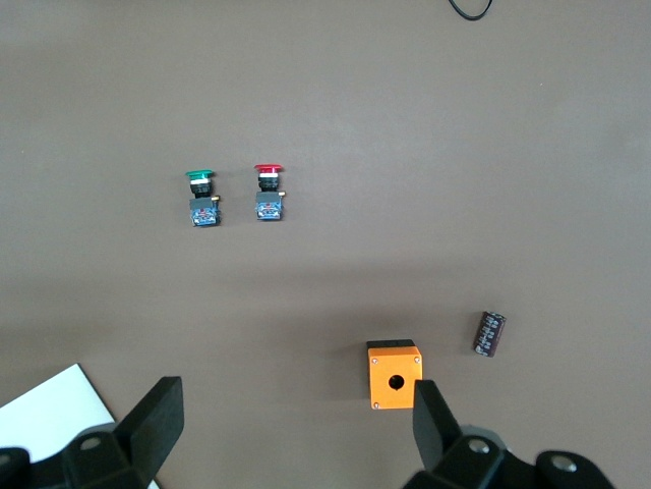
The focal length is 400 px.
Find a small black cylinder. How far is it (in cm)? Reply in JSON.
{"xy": [489, 333], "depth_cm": 57.7}
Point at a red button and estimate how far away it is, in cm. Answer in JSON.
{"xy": [269, 192], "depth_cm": 55.6}
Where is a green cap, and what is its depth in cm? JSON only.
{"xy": [203, 198], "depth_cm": 55.9}
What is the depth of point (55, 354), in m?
0.623
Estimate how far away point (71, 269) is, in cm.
60.6
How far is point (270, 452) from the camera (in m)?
0.634
